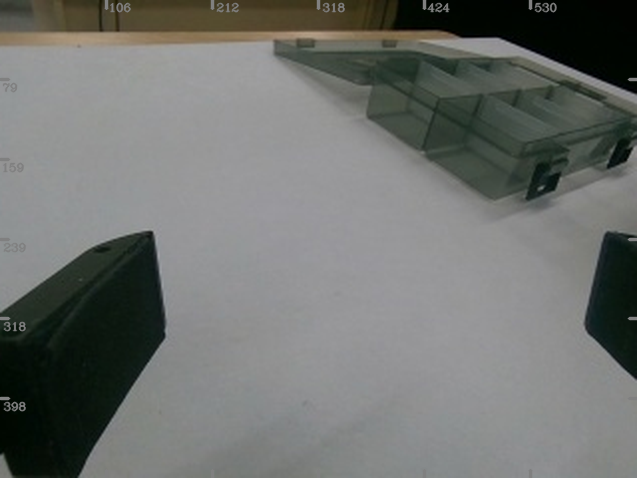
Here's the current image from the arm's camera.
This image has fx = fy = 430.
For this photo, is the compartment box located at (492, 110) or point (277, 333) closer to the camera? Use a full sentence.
Of the compartment box located at (492, 110) and point (277, 333), the lower depth value goes to point (277, 333).
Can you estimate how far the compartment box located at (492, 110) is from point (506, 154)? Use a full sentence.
The actual distance between point (506, 154) and the compartment box located at (492, 110) is close to 6.5 cm.
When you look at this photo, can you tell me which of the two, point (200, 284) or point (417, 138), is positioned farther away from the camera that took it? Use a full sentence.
Out of point (200, 284) and point (417, 138), the one further from the camera is point (417, 138).
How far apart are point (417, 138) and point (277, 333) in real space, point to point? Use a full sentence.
The Euclidean distance from point (417, 138) to point (277, 333) measures 19.2 cm.
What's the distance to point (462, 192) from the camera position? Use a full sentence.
The estimated depth of point (462, 192) from the camera is 27.1 cm.
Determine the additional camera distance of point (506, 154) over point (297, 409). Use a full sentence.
Point (506, 154) sits deeper in the scene than point (297, 409), by 10.4 cm.
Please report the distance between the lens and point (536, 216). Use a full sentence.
The distance from the camera to point (536, 216) is 26.4 cm.
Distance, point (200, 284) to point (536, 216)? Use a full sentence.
The estimated distance from point (536, 216) to point (200, 284) is 20.6 cm.
